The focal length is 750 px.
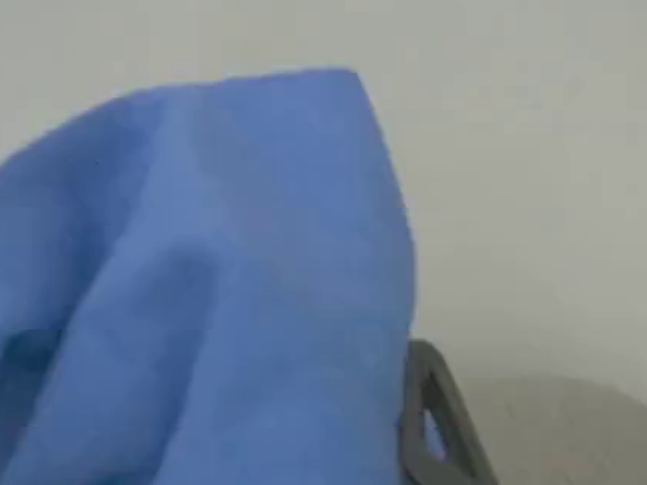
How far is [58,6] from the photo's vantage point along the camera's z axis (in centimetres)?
38.9

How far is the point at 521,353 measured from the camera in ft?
1.818

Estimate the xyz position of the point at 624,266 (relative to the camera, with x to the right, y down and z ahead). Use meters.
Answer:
(0.211, 0.017, 0.513)

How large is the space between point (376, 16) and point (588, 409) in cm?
24.6

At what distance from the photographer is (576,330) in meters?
0.544

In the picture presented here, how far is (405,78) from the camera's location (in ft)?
1.387

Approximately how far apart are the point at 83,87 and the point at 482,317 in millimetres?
301

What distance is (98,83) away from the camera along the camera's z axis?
0.413m

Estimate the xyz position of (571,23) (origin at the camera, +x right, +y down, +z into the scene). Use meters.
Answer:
(0.137, -0.121, 0.410)

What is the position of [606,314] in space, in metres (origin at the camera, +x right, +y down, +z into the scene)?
(0.208, 0.054, 0.539)

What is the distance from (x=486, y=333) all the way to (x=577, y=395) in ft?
0.406

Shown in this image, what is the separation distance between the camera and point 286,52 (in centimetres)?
41.0

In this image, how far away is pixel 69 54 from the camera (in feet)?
1.322

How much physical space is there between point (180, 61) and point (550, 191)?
0.779 ft

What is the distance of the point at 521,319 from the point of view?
535mm

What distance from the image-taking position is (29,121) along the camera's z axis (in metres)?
0.423

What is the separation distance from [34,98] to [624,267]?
1.277ft
